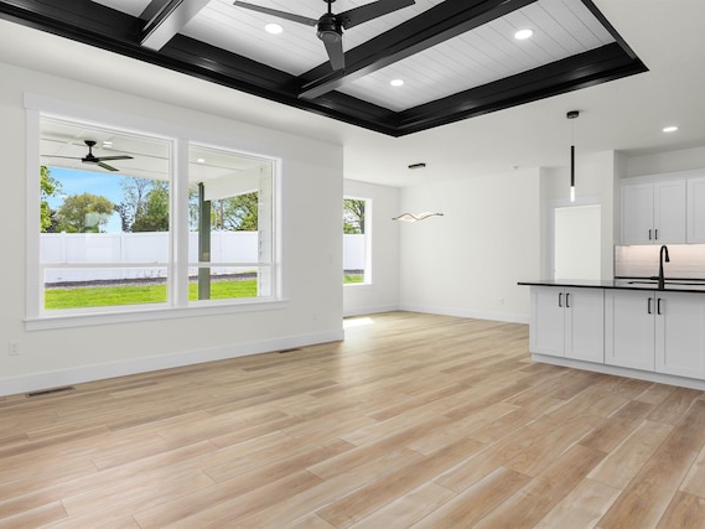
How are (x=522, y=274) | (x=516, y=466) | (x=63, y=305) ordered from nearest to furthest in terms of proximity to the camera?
(x=516, y=466)
(x=63, y=305)
(x=522, y=274)

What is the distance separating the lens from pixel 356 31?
3590mm

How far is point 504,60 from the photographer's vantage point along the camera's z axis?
4.06 meters

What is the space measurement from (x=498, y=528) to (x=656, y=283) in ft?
15.5

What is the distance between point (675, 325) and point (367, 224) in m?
6.38

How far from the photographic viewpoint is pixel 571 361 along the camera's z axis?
15.5 ft

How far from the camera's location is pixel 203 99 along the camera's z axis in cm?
458

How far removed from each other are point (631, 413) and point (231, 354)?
4088 millimetres

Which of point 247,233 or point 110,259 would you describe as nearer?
point 110,259

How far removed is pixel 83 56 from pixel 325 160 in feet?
10.4

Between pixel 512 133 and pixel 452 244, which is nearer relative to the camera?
pixel 512 133

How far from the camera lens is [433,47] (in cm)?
385

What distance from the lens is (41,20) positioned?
3.15 m

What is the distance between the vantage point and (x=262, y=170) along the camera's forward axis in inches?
227

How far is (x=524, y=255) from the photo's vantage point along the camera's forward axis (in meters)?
7.95

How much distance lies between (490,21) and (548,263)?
558 centimetres

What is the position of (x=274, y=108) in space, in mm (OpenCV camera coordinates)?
(-860, -1726, 4828)

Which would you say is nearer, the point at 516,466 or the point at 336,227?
the point at 516,466

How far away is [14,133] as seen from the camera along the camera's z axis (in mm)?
3864

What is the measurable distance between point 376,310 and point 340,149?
424 centimetres

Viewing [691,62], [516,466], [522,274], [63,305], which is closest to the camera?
[516,466]

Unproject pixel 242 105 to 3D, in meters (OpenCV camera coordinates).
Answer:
(-1.20, -1.73, 4.76)

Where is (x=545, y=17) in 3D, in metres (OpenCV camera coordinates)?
(1.49, -1.90, 3.32)
